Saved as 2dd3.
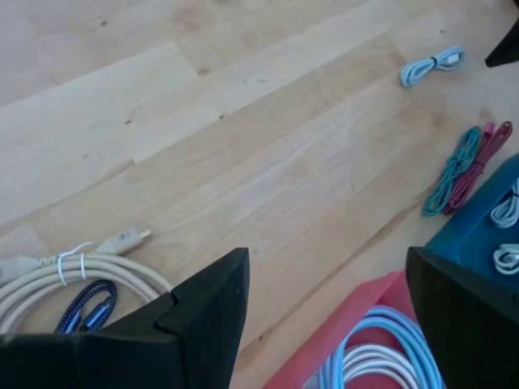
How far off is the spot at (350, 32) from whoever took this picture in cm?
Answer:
42.7 cm.
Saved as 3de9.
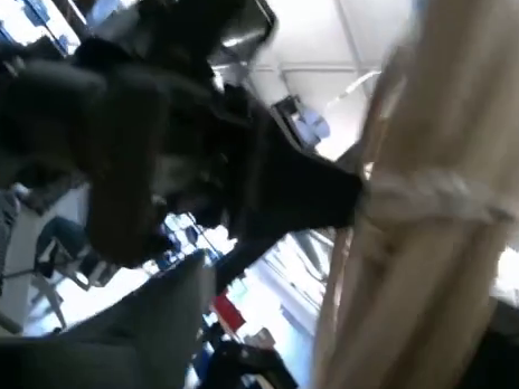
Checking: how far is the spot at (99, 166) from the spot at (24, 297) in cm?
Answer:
Estimated: 87.1 cm.
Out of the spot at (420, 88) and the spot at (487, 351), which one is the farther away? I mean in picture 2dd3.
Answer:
The spot at (420, 88).
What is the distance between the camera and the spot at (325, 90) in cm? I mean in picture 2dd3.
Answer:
It's about 39.6 cm away.
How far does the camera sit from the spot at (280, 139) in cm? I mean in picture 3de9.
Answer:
Roughly 15.9 cm.
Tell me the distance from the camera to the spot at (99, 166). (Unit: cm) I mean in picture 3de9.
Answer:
10.4 cm from the camera.
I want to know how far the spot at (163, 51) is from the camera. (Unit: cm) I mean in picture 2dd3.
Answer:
35.7 cm.
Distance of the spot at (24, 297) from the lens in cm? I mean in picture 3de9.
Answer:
The depth is 79.3 cm.
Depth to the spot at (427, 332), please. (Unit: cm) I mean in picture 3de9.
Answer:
Approximately 7.0 cm.
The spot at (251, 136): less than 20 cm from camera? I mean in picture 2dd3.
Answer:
No
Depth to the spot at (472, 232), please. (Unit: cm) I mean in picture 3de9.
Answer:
The spot at (472, 232) sits about 6.8 cm away.
